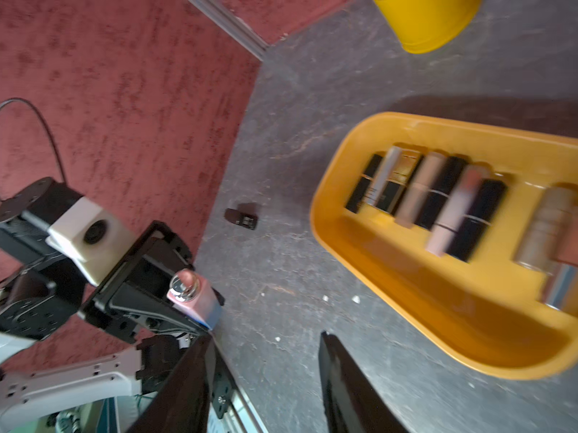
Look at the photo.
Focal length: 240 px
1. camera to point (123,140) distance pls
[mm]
approx. 582 millimeters
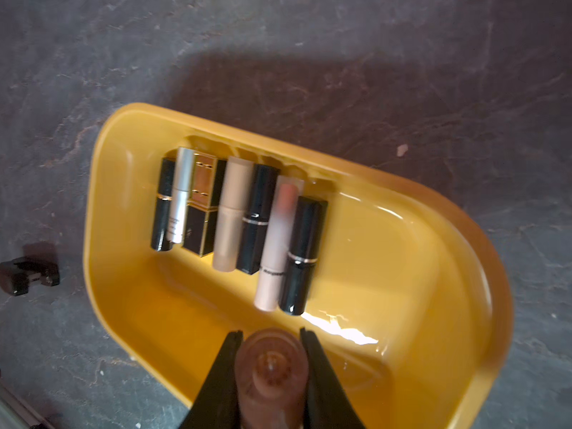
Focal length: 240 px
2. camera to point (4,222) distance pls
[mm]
approx. 375 millimeters
